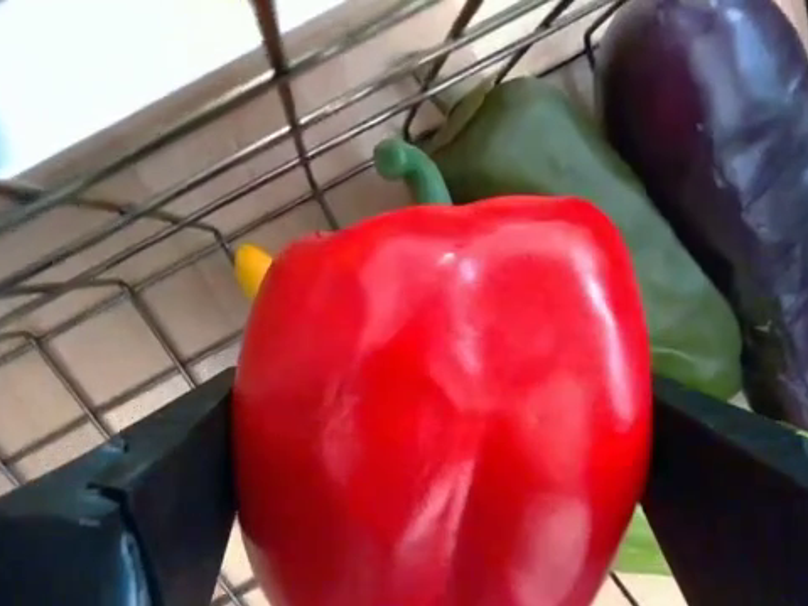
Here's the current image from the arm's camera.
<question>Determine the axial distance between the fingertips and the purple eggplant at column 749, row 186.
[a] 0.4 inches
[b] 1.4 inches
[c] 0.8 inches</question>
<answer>[b] 1.4 inches</answer>
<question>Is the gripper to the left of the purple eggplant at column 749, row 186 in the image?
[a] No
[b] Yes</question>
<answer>[b] Yes</answer>
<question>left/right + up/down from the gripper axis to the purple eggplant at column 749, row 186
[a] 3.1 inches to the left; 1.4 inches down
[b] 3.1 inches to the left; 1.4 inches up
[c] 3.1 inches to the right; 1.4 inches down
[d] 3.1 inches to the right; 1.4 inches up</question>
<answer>[d] 3.1 inches to the right; 1.4 inches up</answer>
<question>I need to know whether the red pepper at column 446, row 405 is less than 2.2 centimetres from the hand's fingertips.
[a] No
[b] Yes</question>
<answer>[a] No</answer>
